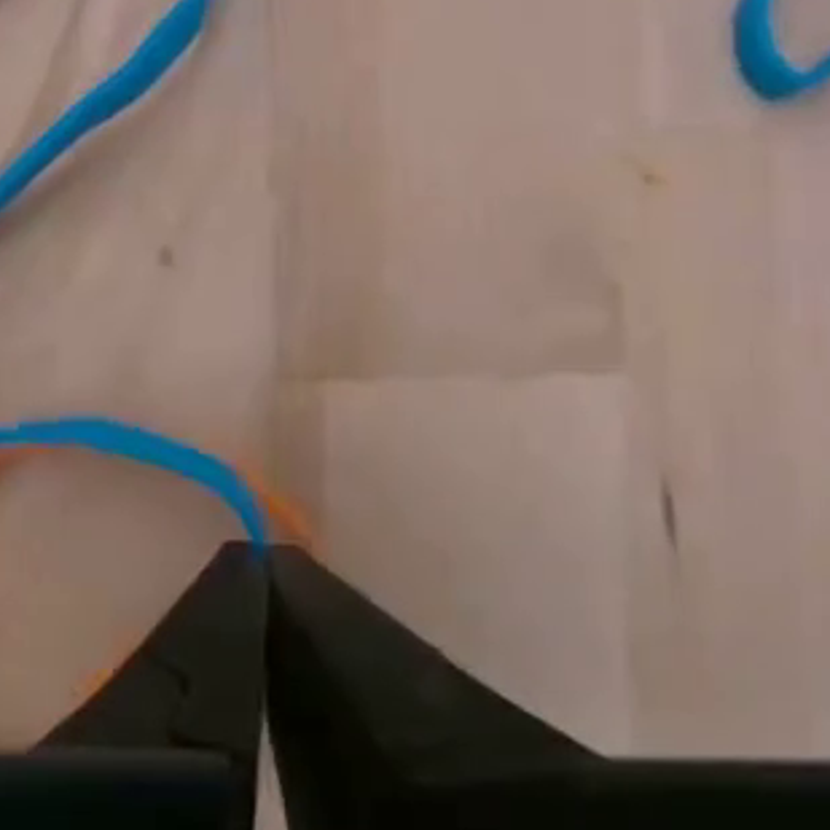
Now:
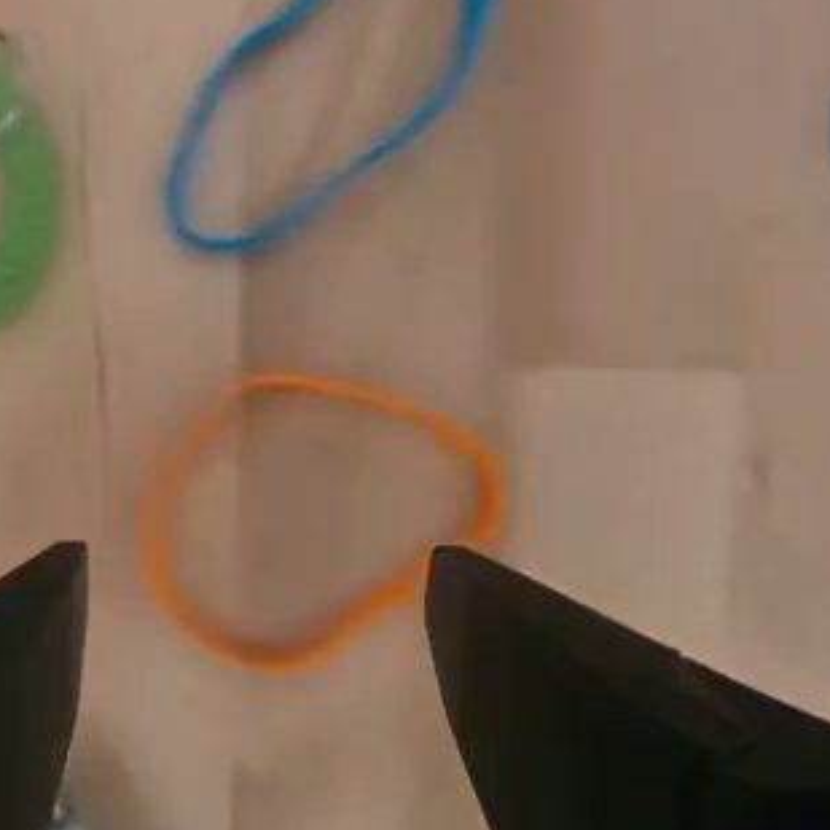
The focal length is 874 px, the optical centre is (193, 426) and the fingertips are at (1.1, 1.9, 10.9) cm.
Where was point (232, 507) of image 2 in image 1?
out of view
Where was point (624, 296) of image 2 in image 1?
[452, 274]
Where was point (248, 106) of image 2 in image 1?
out of view
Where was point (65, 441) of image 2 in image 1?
out of view
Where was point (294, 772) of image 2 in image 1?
out of view
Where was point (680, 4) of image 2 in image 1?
out of view
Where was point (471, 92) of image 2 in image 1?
[232, 18]
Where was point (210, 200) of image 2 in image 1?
out of view
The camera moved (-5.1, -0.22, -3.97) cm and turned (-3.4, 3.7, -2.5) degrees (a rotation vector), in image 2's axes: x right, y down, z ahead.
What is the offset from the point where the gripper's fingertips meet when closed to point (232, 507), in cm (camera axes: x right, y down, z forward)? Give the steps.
Same point in image 1: out of view, so can't triangulate
Estimated depth: about 16.6 cm
Right of the camera = (x - centre x) * depth / focal length = (232 - 193) * 16.6 / 874 = 0.7 cm
Down from the camera = (y - centre y) * depth / focal length = (507 - 426) * 16.6 / 874 = 1.5 cm
Offset = (right, down, depth) - fingertips = (0.7, 1.5, 16.6) - (1.1, 1.9, 10.9) = (-0.4, -0.4, 5.7) cm
Would closing now pinch that exact spot? no
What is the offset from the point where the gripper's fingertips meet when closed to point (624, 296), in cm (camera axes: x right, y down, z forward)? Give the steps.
Same point in image 1: (452, 274)
Lens distortion: small
With the camera's turn undone = (452, 274) rotated by (3.4, -3.7, 2.5) degrees = (402, 233)
Shift in x = 402 - 624 = -222 px
Pixels from centre = 402 - 193 = 209 px
Depth = (focal length * move right - pixels from centre * move ahead) / shift = (874 * (-5.1) - 209 * (-3.97)) / (-222) = (-4457.4 - (-829.73)) / (-222) = -3627.67 / (-222) = 16.3 cm
Right of the camera = (x - centre x) * depth / focal length = (624 - 193) * 16.3 / 874 = 8.0 cm
Down from the camera = (y - centre y) * depth / focal length = (296 - 426) * 16.3 / 874 = -2.4 cm
Offset = (right, down, depth) - fingertips = (8.0, -2.4, 16.3) - (1.1, 1.9, 10.9) = (6.9, -4.3, 5.4) cm
Would closing now pinch that exact spot? no
